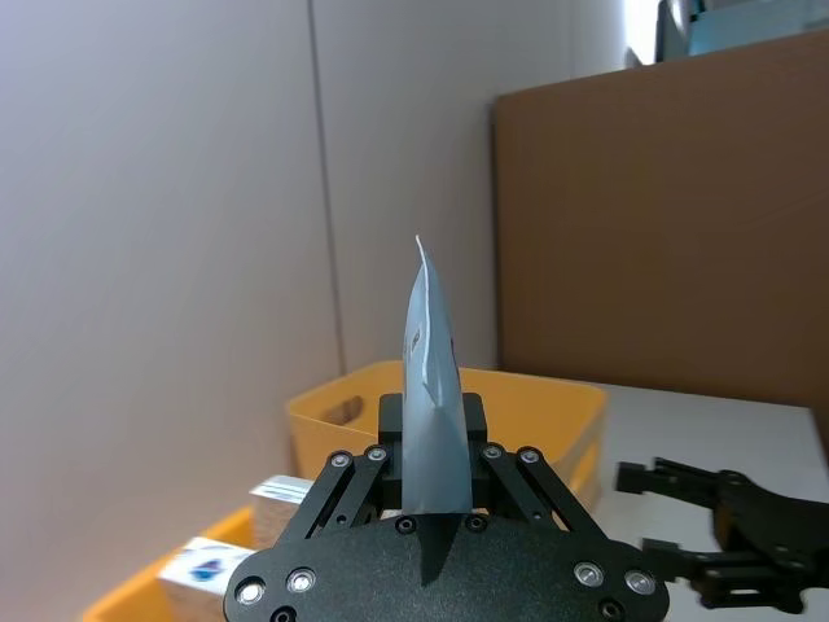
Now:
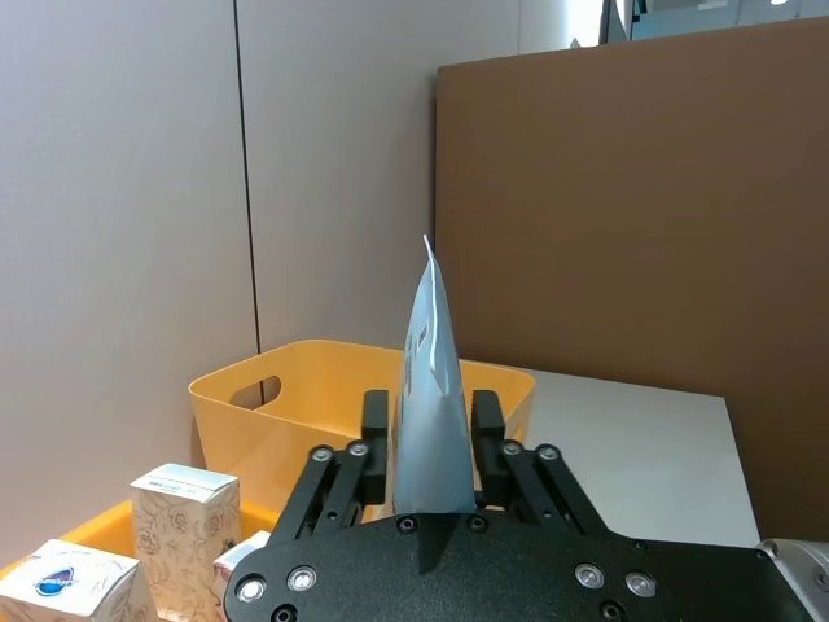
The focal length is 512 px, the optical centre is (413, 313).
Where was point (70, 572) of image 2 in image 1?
[216, 562]
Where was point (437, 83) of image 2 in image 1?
[494, 112]
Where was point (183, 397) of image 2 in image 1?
[283, 415]
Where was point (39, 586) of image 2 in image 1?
[193, 573]
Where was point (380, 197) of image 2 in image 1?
[446, 224]
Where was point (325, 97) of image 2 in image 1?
[395, 137]
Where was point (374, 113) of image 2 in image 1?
[439, 146]
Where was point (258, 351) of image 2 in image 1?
[343, 373]
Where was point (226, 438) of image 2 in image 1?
[321, 453]
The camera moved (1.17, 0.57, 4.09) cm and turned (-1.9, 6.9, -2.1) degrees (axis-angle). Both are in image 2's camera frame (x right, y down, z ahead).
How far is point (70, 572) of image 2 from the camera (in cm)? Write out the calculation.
In image 1: (216, 562)
Lens distortion: small
With the camera's turn undone = (216, 562) rotated by (1.9, -6.9, 2.1) degrees = (136, 546)
Parallax in x = 136 - 70 = 66 px
Pixels from centre = 136 - 413 = -277 px
Depth = (focal length · move right - pixels from centre · move ahead) / parallax = (512 · 1.17 - (-277) · 4.09) / 66 = (599.04 - (-1132.93)) / 66 = 1731.97 / 66 = 26.2 cm
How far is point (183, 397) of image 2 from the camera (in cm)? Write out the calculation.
In image 1: (283, 415)
Lens distortion: small
With the camera's turn undone = (283, 415) rotated by (1.9, -6.9, 2.1) degrees = (212, 395)
Parallax in x = 212 - 183 = 29 px
Pixels from centre = 212 - 413 = -201 px
Depth = (focal length · move right - pixels from centre · move ahead) / parallax = (512 · 1.17 - (-201) · 4.09) / 29 = (599.04 - (-822.09)) / 29 = 1421.13 / 29 = 49.0 cm
